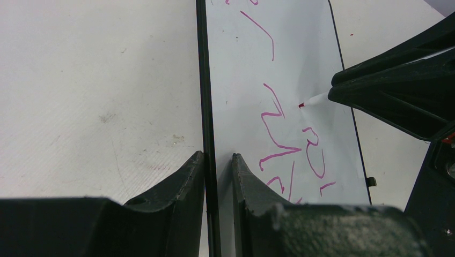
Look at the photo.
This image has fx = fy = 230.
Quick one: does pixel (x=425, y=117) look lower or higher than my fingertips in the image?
Higher.
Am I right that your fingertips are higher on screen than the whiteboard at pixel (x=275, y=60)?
No.
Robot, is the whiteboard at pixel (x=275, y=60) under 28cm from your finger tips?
Yes.
